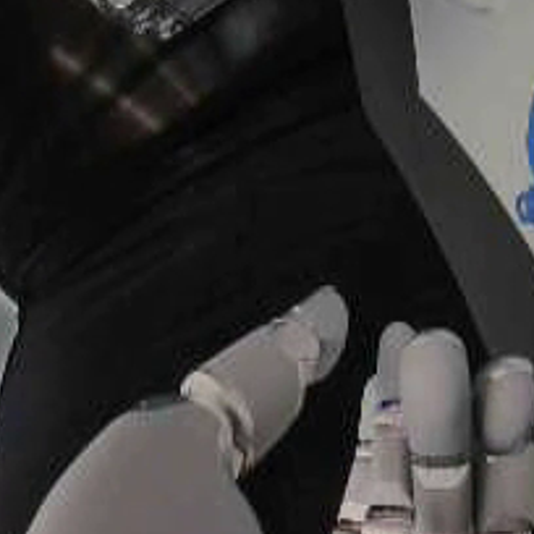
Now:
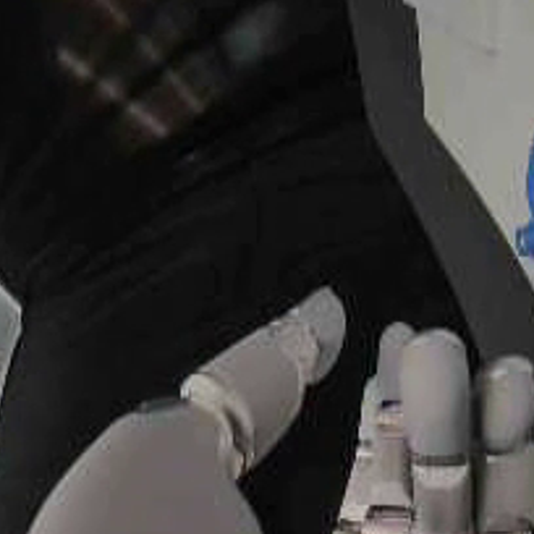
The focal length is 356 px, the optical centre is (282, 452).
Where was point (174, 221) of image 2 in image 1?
[169, 215]
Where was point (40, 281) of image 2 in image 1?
[35, 279]
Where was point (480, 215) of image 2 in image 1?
[478, 189]
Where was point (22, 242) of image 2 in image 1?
[17, 241]
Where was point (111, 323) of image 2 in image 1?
[107, 319]
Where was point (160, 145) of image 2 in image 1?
[155, 139]
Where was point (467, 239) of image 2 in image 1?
[465, 216]
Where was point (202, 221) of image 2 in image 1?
[198, 214]
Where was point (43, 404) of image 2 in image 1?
[40, 403]
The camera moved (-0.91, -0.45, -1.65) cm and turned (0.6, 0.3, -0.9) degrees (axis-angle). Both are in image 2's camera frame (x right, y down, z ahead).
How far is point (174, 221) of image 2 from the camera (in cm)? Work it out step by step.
In image 1: (169, 215)
Lens distortion: too large to triangulate
Depth ≈ 123.8 cm
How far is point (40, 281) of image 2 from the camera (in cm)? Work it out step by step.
In image 1: (35, 279)
Lens distortion: too large to triangulate
Depth ≈ 162.7 cm
